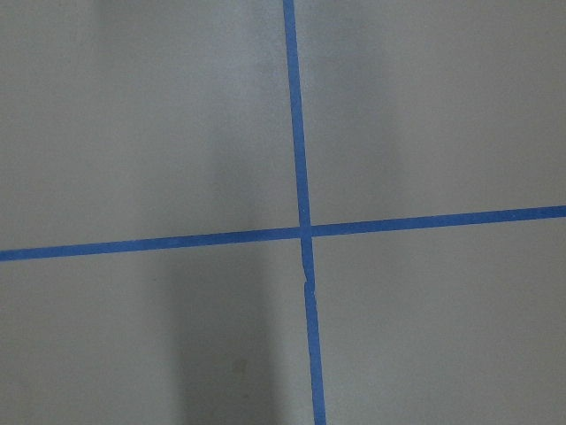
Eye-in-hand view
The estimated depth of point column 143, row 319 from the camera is 14.5 in.
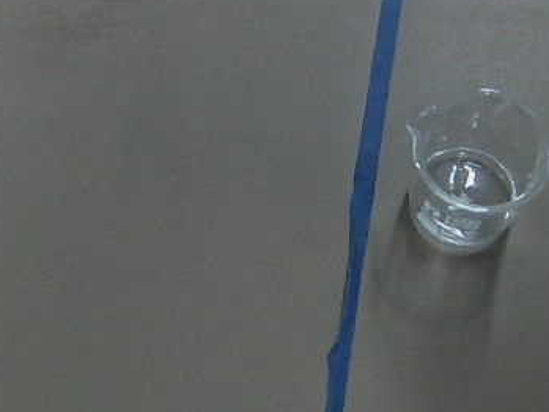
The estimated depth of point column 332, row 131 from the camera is 13.6 in.
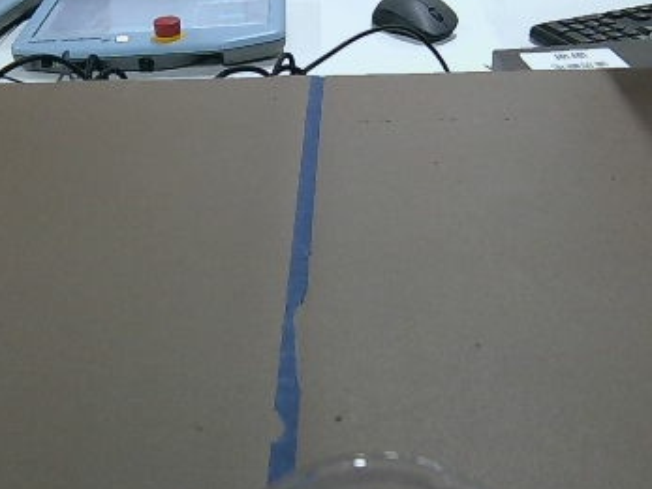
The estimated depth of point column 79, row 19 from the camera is 38.4 in.
